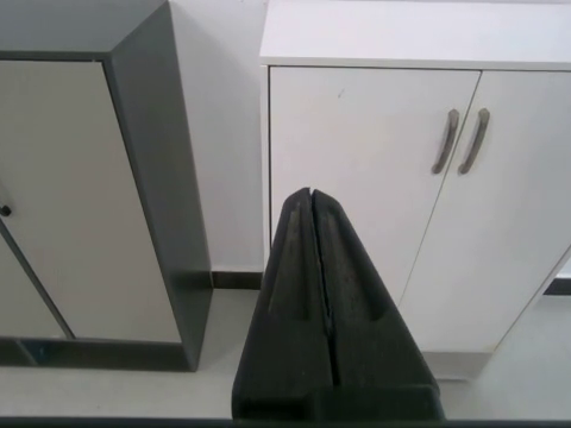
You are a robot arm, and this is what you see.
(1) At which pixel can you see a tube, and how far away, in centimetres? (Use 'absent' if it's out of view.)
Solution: absent
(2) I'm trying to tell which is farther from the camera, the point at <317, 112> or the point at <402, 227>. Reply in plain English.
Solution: the point at <402, 227>
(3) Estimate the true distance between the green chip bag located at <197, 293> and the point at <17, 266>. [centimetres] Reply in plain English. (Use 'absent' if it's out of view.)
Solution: absent
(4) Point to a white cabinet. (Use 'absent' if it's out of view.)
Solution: <376, 155>
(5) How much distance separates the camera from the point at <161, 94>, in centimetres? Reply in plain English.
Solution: Roughly 50.8 cm from the viewpoint.
